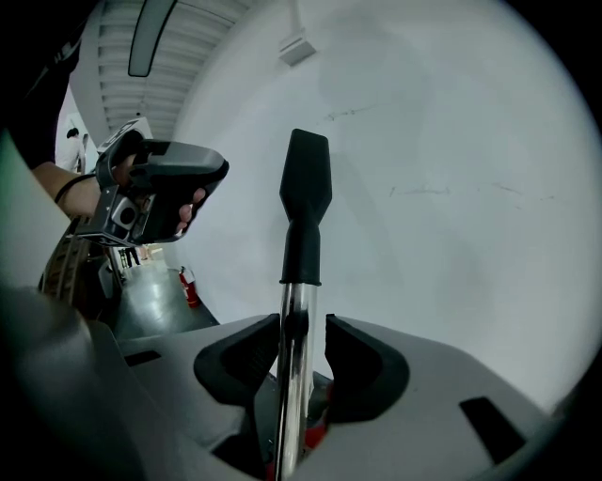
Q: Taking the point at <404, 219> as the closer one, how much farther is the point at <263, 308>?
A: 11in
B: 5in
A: A
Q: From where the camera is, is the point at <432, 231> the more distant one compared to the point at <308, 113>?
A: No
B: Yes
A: A
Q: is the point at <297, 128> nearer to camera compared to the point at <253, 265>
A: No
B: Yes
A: B
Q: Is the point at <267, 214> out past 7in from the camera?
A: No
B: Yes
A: B
